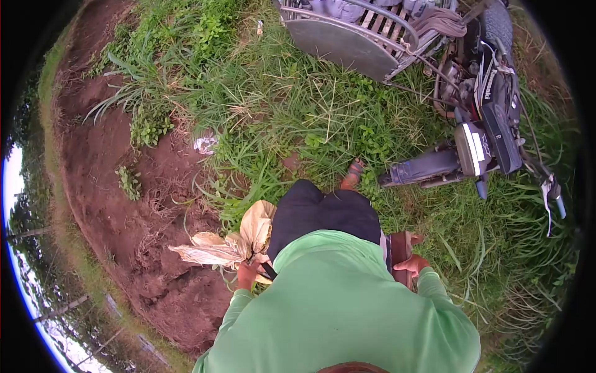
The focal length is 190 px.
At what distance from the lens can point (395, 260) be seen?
0.646 metres

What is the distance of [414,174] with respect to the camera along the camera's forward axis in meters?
0.737

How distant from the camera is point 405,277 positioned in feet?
1.975

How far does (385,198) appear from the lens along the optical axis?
1.167 m

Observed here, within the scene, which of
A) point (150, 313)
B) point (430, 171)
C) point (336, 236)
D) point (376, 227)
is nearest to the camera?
point (336, 236)

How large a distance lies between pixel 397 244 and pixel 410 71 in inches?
36.48

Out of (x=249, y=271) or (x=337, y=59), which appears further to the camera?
(x=337, y=59)

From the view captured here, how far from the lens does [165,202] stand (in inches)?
49.10

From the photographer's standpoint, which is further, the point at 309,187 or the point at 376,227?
the point at 309,187

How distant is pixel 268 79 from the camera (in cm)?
110.5

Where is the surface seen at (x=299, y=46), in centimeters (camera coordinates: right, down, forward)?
(1.0, -73.0, 77.5)

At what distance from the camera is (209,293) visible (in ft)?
4.447

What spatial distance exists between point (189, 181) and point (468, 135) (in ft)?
5.653

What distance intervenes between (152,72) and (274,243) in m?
1.615

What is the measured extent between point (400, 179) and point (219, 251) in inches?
32.65

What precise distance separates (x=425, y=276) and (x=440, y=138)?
879 mm

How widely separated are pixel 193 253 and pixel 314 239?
447mm

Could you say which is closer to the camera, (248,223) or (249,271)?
(249,271)

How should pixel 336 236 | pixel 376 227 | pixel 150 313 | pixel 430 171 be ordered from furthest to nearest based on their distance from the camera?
pixel 150 313
pixel 430 171
pixel 376 227
pixel 336 236

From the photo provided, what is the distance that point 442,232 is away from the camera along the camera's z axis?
111.5 cm

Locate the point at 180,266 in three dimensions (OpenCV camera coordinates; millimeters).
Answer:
(-971, 625, 1266)

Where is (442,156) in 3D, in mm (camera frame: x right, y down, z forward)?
(663, -153, 682)

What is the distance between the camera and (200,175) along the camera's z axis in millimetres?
1382
